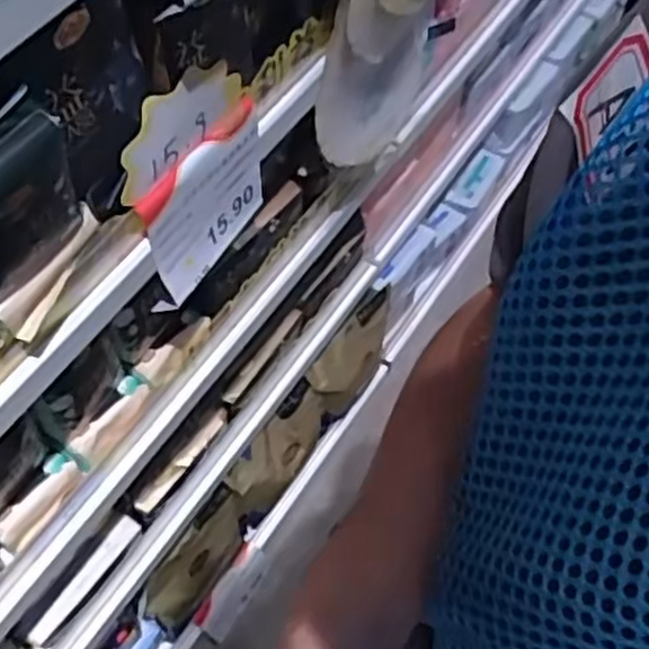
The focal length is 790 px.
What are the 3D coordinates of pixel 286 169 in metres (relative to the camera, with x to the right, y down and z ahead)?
(-0.045, -0.172, 0.867)

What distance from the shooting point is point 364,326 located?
130.5 centimetres

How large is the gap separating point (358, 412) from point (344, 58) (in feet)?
2.885

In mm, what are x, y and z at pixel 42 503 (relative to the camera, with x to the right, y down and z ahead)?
(-259, 161, 701)

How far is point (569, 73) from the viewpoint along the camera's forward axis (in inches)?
68.81

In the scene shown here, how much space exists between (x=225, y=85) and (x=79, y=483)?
0.400 meters

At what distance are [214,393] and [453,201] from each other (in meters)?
0.824

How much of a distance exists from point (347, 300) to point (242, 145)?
620 millimetres

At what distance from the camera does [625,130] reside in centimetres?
26.8

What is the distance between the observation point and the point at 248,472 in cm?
114.6

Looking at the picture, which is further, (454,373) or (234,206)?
(234,206)

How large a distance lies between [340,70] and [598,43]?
4.175 ft

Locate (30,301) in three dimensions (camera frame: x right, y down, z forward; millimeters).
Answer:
(-189, -15, 491)

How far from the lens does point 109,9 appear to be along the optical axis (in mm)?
453

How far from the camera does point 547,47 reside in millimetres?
1618

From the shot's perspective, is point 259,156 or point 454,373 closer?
point 454,373

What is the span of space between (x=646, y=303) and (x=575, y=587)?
0.094m

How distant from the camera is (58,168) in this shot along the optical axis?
432 millimetres

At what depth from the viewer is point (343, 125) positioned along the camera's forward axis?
2.531 ft

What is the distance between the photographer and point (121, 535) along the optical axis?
35.18 inches
